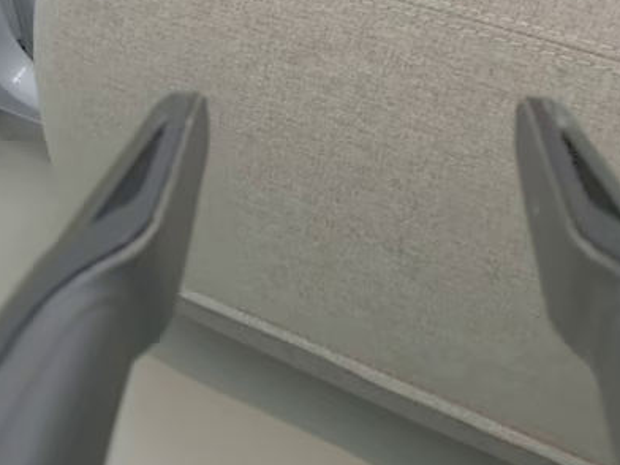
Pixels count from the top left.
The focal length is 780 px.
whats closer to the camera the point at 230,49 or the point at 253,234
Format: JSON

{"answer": "point at 230,49"}

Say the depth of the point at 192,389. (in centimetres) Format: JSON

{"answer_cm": 55.3}

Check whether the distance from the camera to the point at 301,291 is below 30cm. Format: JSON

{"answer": false}

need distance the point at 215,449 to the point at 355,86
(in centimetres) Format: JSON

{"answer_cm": 29.7}

